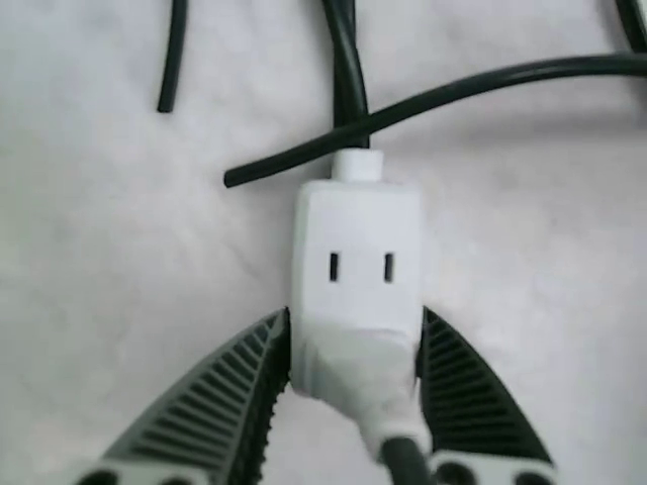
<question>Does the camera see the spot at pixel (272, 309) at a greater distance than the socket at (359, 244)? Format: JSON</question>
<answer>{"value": true}</answer>
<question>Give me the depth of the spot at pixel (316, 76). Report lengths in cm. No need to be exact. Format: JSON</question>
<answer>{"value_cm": 11}</answer>
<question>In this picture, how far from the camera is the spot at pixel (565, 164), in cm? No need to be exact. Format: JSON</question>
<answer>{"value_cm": 12}</answer>
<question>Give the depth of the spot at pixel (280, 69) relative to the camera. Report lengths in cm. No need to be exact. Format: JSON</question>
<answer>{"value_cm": 11}</answer>
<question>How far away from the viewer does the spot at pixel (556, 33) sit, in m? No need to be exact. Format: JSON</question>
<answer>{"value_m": 0.11}</answer>
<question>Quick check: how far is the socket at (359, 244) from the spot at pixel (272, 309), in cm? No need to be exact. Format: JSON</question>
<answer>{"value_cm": 4}</answer>
